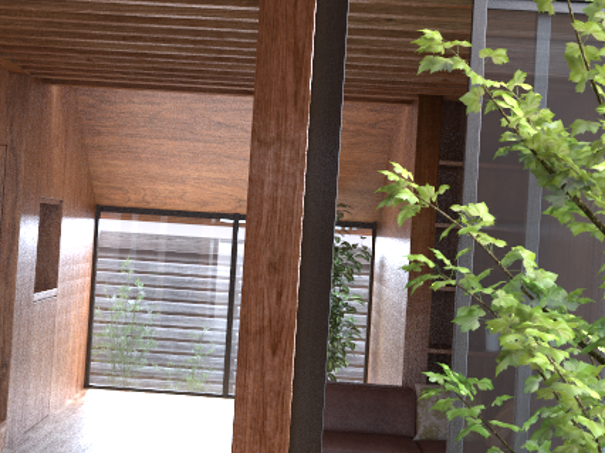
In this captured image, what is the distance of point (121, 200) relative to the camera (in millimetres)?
10567

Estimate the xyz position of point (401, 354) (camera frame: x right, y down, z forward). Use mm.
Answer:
(601, 783, 7821)

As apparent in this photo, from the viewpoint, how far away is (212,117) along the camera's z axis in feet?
31.1

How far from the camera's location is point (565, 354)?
271 cm

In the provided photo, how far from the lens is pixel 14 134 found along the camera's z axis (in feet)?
25.0

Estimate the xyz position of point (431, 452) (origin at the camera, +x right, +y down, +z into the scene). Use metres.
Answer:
(0.68, 1.21, 6.84)

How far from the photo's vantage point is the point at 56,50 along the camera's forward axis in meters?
6.57

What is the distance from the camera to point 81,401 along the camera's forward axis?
9.85 metres

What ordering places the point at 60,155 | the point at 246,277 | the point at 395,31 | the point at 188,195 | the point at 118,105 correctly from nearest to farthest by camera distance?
the point at 246,277 < the point at 395,31 < the point at 60,155 < the point at 118,105 < the point at 188,195

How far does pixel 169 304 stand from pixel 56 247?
1.81 m

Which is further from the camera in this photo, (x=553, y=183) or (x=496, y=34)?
(x=496, y=34)

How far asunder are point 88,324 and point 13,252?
3074 mm

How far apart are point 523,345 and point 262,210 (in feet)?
3.18

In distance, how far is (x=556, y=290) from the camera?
3.46 metres

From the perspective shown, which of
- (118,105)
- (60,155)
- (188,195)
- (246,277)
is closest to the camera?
(246,277)

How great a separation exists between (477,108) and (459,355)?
3.80 ft

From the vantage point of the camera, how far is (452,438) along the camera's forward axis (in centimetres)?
433

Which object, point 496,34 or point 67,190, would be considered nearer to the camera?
point 496,34

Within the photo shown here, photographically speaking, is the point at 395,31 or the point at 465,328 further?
the point at 395,31

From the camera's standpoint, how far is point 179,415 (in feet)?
31.1

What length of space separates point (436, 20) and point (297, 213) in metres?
3.12

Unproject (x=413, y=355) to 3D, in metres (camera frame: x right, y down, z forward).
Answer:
(0.67, 0.77, 7.67)

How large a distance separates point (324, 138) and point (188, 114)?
7.27 meters
